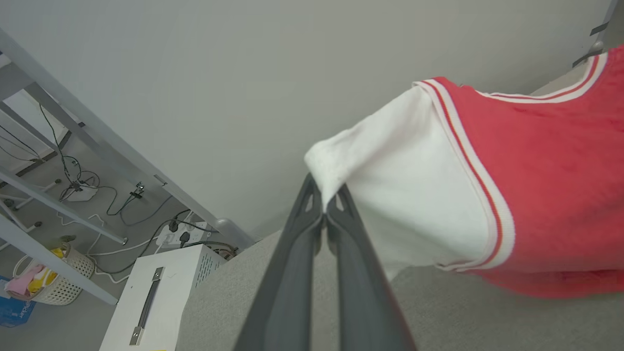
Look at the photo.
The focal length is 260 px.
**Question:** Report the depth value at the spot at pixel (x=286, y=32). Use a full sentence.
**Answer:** The distance from the camera to the spot at pixel (x=286, y=32) comes out to 425 mm.

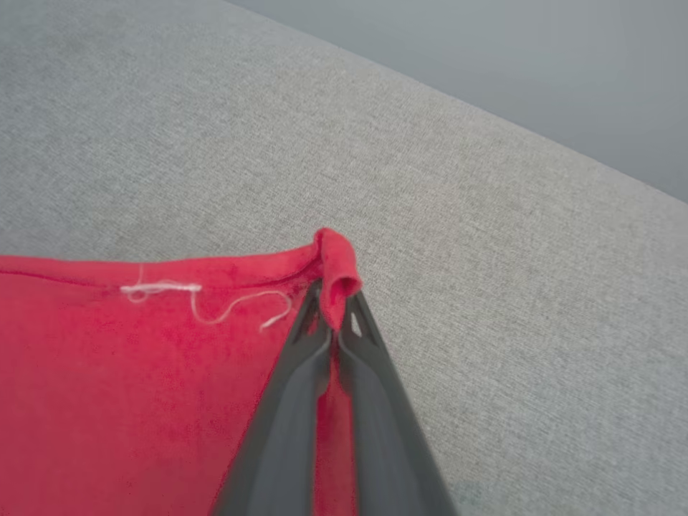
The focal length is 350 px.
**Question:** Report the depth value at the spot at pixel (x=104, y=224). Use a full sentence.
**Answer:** The distance from the camera to the spot at pixel (x=104, y=224) comes out to 181 mm.

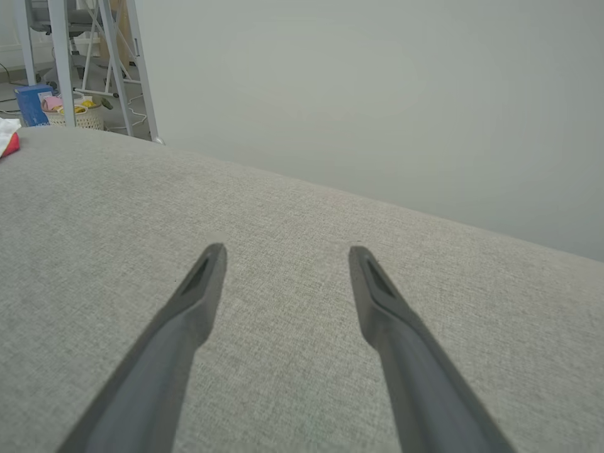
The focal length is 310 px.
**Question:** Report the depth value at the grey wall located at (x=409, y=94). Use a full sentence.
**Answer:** The distance from the camera to the grey wall located at (x=409, y=94) comes out to 443 mm.

